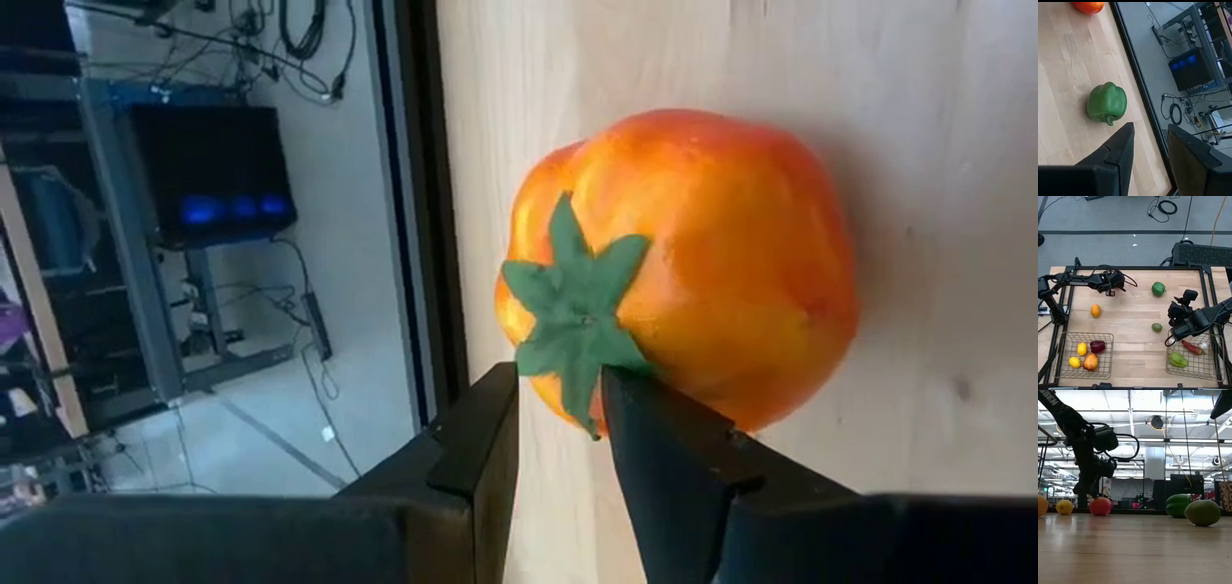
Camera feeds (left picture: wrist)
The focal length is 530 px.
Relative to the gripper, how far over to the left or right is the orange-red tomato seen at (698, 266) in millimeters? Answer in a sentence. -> Centering the tool tip on the orange-red tomato seen at (698, 266) calls for a sideways translation of 22 mm to the right.
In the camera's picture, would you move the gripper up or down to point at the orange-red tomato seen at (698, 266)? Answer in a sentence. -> From the wrist cam's viewpoint, getting the tool on the orange-red tomato seen at (698, 266) means going up.
